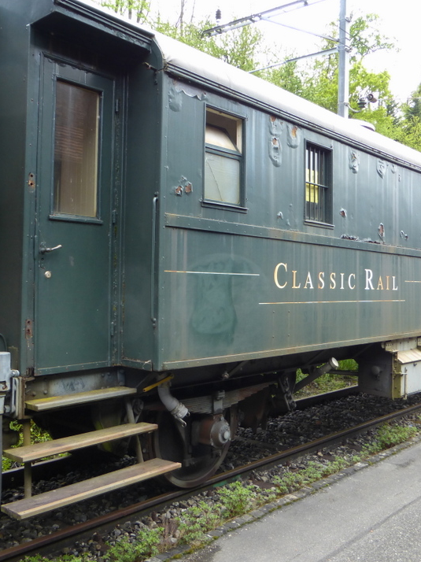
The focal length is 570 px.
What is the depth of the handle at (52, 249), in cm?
362.3
